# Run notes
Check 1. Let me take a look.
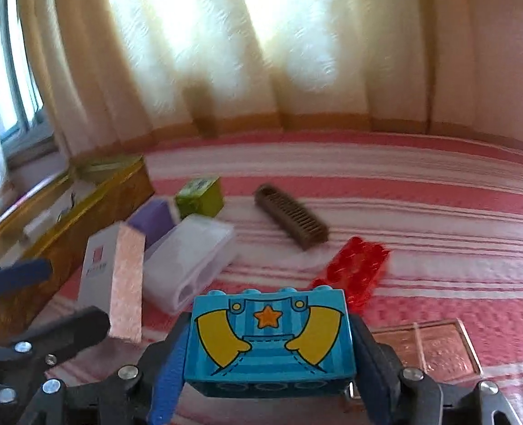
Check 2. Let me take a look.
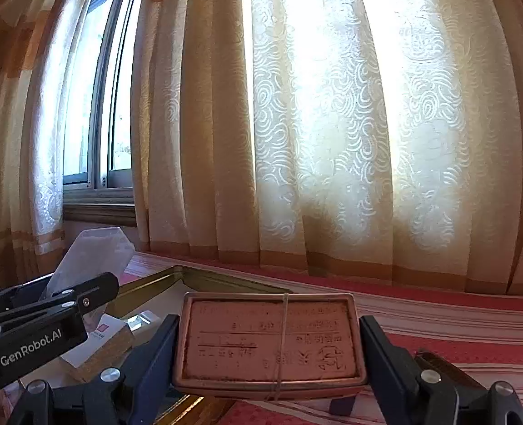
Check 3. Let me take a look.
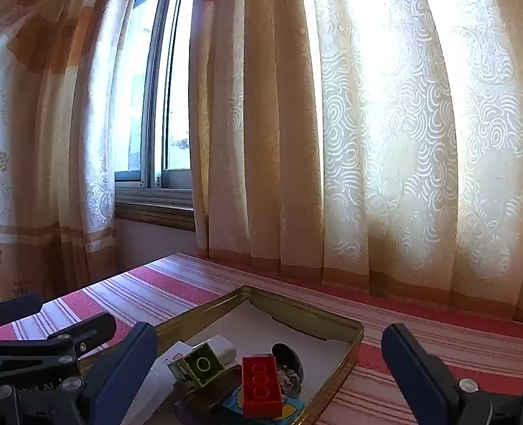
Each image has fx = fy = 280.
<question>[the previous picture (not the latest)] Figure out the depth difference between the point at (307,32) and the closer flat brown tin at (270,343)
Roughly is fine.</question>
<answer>36 centimetres</answer>
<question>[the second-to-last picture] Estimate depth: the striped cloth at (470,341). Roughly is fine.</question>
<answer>26 centimetres</answer>
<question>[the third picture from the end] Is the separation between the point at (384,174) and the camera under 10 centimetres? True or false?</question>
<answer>False</answer>
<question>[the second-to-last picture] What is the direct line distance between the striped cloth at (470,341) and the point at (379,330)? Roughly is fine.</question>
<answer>30 centimetres</answer>
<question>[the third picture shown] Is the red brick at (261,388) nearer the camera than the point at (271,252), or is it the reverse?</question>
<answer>The red brick at (261,388)</answer>
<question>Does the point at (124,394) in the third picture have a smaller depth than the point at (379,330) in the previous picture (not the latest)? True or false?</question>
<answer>True</answer>
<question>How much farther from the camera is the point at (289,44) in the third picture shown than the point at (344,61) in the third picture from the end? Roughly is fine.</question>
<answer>8 centimetres</answer>
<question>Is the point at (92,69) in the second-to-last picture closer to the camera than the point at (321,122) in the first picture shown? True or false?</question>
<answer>False</answer>
